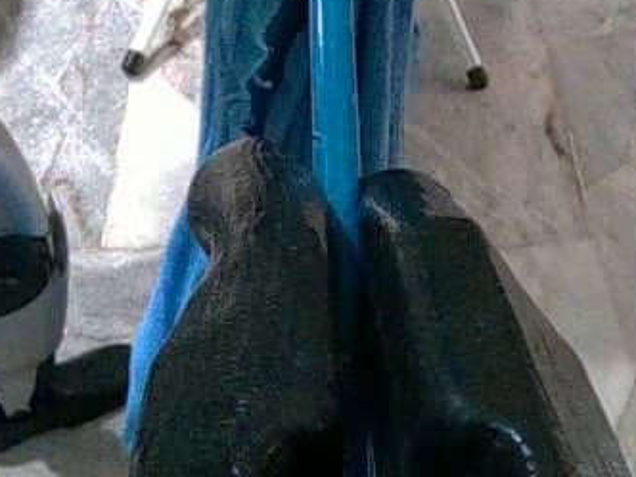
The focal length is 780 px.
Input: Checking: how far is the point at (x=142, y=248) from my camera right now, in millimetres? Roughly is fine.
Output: 906 mm.
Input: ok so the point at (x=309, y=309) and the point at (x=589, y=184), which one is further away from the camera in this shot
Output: The point at (x=589, y=184).
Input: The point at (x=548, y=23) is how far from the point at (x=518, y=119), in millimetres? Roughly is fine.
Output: 208 mm.
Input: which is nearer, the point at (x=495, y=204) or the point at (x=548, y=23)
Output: The point at (x=495, y=204).
